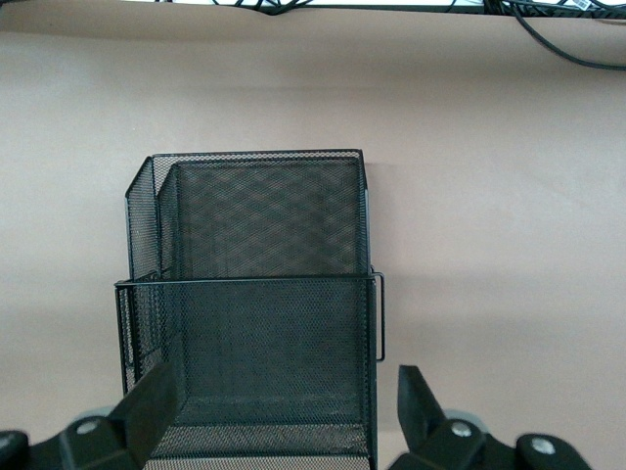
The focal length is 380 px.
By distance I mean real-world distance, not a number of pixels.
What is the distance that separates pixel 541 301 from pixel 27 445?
557 mm

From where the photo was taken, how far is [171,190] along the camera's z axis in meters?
0.490

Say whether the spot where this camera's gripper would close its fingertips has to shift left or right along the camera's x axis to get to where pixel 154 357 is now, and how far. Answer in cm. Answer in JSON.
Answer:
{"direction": "left", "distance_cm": 17.1}

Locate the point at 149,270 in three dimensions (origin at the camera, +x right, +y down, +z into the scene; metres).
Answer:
(-0.186, 0.038, 0.422)

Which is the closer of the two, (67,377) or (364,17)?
(364,17)

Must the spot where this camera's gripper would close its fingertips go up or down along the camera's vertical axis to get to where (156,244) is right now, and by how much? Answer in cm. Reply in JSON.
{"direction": "up", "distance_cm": 5.1}

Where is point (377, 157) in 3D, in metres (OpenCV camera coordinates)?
(0.081, -0.104, 0.499)

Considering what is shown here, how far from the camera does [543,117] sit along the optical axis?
0.493 meters

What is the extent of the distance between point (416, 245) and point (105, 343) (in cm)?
44.6

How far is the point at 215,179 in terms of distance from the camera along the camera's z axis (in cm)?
50.2

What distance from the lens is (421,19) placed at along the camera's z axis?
488mm

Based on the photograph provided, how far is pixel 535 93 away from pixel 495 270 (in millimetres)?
238

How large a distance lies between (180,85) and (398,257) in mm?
367

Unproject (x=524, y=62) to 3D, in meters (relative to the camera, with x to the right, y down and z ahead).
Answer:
(0.273, -0.227, 0.489)

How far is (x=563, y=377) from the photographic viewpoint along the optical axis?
511 millimetres

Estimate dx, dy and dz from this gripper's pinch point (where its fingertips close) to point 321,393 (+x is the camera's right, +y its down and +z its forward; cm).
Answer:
(1.9, 15.1, 34.4)

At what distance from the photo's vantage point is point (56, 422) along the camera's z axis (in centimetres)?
52.6

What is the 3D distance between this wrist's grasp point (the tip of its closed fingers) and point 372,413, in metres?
0.262

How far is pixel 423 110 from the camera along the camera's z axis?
1.622 feet

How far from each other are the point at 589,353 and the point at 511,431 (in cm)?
15.0

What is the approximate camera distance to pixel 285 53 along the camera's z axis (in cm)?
49.3

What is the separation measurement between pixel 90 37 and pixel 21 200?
237mm

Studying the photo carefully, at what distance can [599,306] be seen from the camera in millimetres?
506
